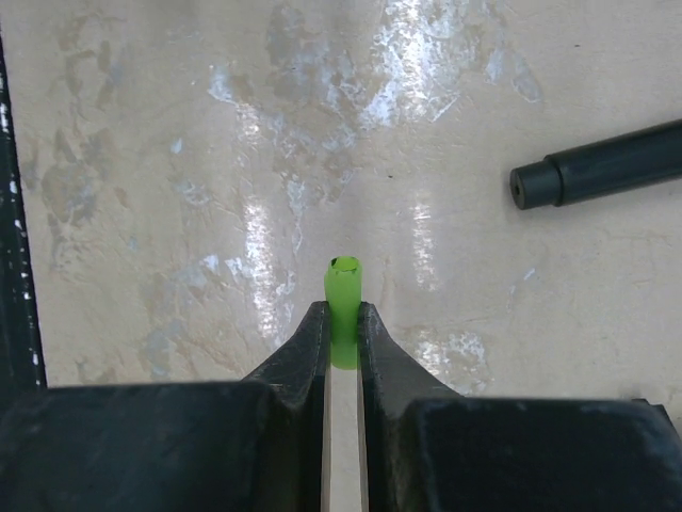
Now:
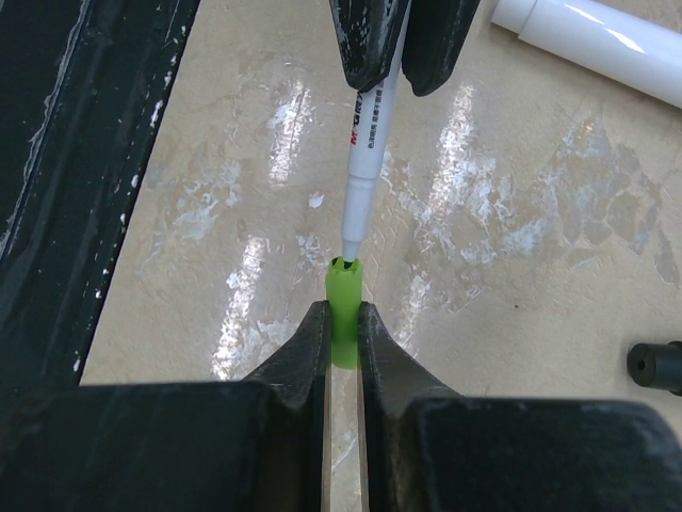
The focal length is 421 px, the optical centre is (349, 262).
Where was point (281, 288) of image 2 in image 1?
[175, 236]
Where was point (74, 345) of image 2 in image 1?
[25, 343]
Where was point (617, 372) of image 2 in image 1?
[504, 206]
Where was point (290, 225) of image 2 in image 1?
[162, 177]
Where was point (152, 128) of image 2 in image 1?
[7, 133]
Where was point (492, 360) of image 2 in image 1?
[383, 234]
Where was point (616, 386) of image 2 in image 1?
[507, 219]
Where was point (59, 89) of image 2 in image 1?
out of view
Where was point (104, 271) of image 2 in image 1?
[23, 275]
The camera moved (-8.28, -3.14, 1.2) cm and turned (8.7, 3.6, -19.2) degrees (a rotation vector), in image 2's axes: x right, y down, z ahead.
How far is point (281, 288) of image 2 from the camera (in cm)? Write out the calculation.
Same point in image 1: (175, 236)
Lens distortion: small
Corrected for the turn = (175, 236) rotated by (-8.7, -3.6, 19.2) degrees = (153, 238)
Shift in x = 153 - 281 = -128 px
Pixels from centre = 153 - 349 = -196 px
Depth = (focal length * move right - pixels from centre * move ahead) / shift = (421 * (-8.28) - (-196) * 1.2) / (-128) = (-3485.88 - (-235.2)) / (-128) = -3250.68 / (-128) = 25.4 cm
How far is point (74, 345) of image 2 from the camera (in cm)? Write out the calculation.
Same point in image 1: (25, 343)
Lens distortion: small
Corrected for the turn = (25, 343) rotated by (-8.7, -3.6, 19.2) degrees = (-47, 290)
Shift in x = -47 - 74 = -121 px
Pixels from centre = -47 - 349 = -396 px
Depth = (focal length * move right - pixels from centre * move ahead) / shift = (421 * (-8.28) - (-396) * 1.2) / (-121) = (-3485.88 - (-475.2)) / (-121) = -3010.68 / (-121) = 24.9 cm
